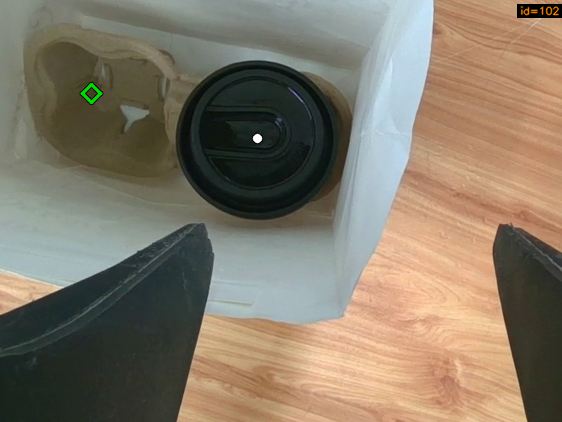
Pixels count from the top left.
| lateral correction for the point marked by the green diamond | 7.4 in left. |
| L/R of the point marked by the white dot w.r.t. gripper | Left. |
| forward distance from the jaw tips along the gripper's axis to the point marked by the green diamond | 8.3 in. |
